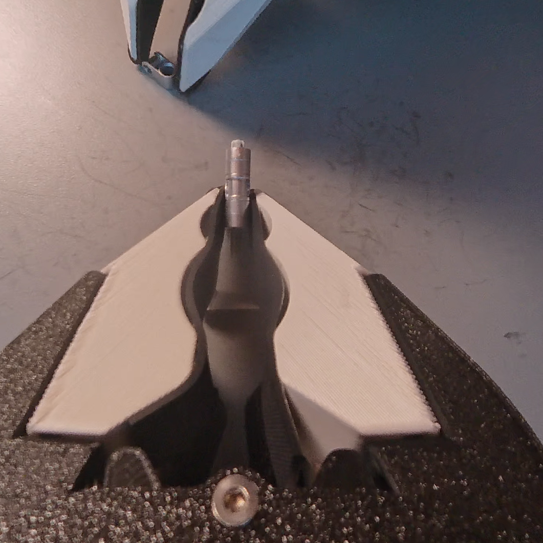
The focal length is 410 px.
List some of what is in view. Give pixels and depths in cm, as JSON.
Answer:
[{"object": "slim grey pin", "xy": [238, 181], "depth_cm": 12.4}]

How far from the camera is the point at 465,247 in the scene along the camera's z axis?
0.576 feet

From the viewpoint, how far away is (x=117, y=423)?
6.5 cm

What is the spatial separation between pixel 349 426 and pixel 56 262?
0.401 feet

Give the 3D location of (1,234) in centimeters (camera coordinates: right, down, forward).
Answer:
(-9.9, -1.4, 14.3)

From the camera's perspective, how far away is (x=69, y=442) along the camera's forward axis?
0.209ft

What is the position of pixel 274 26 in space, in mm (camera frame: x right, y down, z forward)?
(1, -112, 180)

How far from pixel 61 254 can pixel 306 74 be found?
0.417 ft

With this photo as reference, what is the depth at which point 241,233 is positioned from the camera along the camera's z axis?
0.159 meters

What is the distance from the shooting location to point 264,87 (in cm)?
17.3

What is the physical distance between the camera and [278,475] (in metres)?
0.146

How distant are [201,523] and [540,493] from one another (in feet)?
0.152

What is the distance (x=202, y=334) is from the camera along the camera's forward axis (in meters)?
0.082

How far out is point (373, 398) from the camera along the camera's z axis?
7.2 cm
